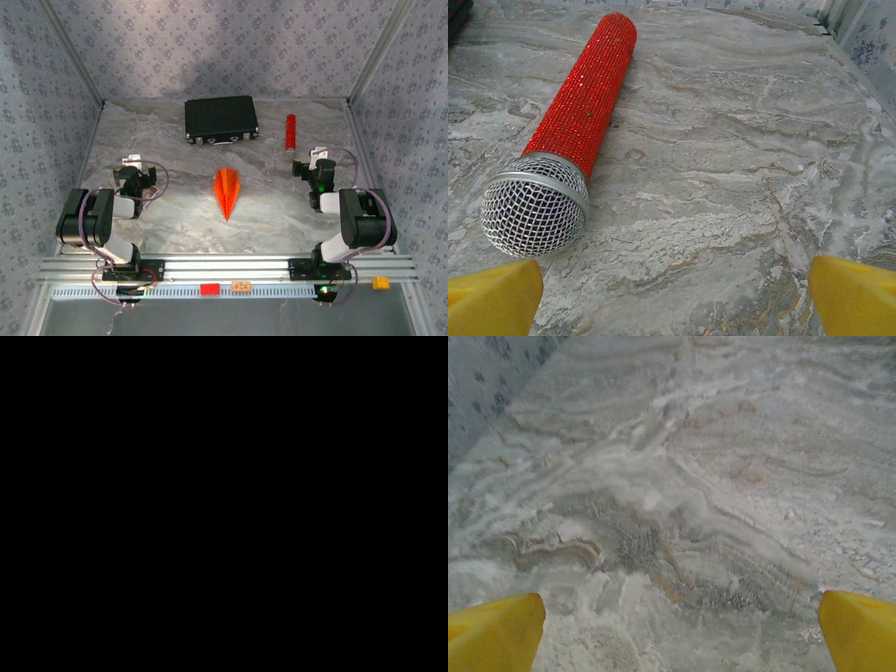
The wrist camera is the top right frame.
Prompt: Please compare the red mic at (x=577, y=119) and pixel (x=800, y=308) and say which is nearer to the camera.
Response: Pixel (x=800, y=308)

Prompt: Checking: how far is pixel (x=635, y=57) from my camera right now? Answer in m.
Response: 0.281 m

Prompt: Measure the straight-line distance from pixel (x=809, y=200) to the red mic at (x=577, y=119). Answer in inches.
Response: 6.4 in

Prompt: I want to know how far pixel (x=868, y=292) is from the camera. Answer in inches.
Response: 2.6 in

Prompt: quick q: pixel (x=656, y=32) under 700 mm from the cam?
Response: Yes

